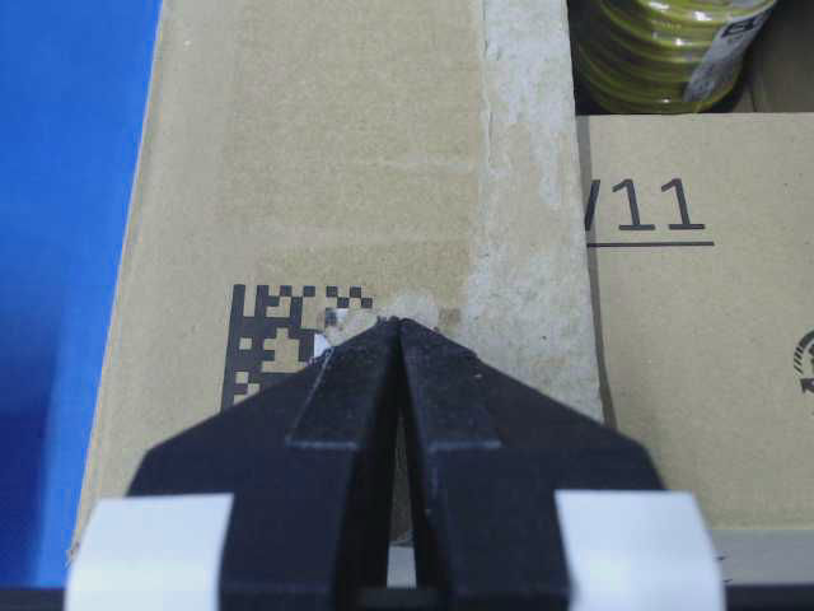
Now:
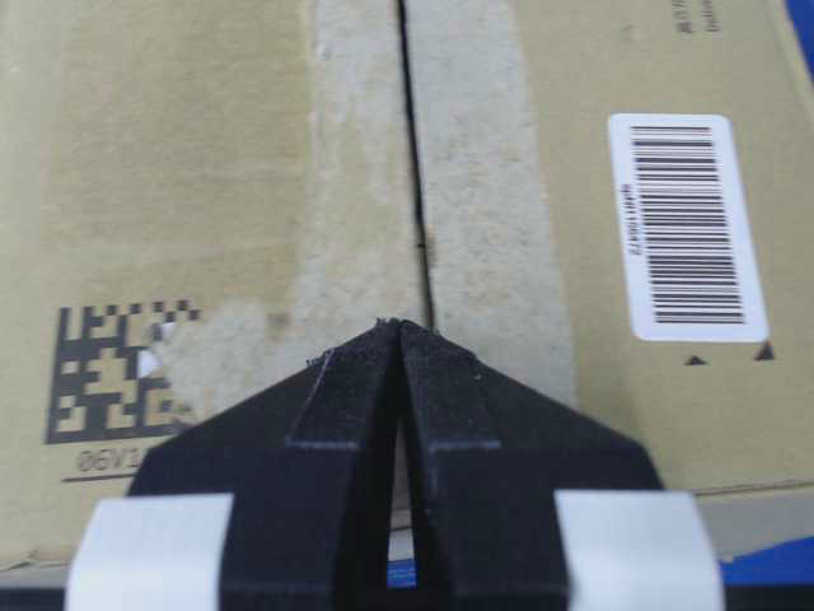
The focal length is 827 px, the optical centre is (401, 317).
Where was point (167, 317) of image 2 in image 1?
[339, 303]
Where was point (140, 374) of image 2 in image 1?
[317, 358]
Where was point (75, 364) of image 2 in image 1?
[250, 341]
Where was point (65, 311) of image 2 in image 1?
[240, 288]
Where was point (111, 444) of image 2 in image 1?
hidden
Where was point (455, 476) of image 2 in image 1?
on the gripper
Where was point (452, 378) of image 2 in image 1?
on the gripper
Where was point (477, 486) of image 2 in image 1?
on the gripper
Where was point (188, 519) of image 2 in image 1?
on the gripper
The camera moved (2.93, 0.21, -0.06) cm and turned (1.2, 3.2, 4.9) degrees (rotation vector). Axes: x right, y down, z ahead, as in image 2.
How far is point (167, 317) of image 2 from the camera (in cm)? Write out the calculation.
In image 1: (339, 303)
Lens distortion: small
Without the rotation = (339, 303) rotated by (-1.2, -3.2, -4.9) degrees = (292, 328)
Parallax in x = 292 - 167 = 125 px
Pixels from centre = 292 - 401 = -109 px
Depth = (focal length * move right - pixels from centre * move ahead) / parallax = (827 * 2.93 - (-109) * (-0.06)) / 125 = (2423.11 - 6.54) / 125 = 2416.57 / 125 = 19.3 cm
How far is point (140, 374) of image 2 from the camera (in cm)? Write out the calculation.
In image 1: (317, 358)
Lens distortion: small
Without the rotation = (317, 358) rotated by (-1.2, -3.2, -4.9) degrees = (275, 385)
Parallax in x = 275 - 140 = 135 px
Pixels from centre = 275 - 401 = -126 px
Depth = (focal length * move right - pixels from centre * move ahead) / parallax = (827 * 2.93 - (-126) * (-0.06)) / 135 = (2423.11 - 7.56) / 135 = 2415.55 / 135 = 17.9 cm
